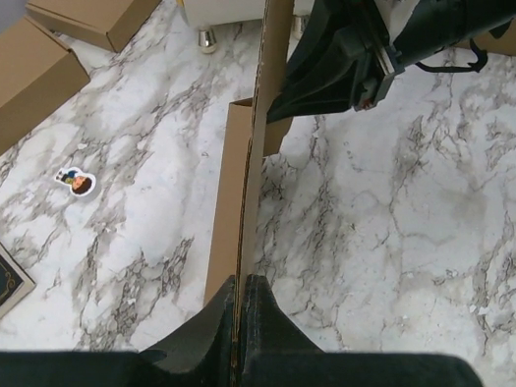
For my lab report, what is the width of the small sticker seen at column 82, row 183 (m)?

0.027 metres

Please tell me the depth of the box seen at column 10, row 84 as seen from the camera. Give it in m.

0.435 metres

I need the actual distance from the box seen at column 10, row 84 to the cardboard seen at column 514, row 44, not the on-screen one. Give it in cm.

60.3 centimetres

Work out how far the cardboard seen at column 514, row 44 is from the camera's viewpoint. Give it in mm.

470 millimetres

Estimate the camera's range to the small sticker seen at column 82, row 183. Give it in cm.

43.0 centimetres

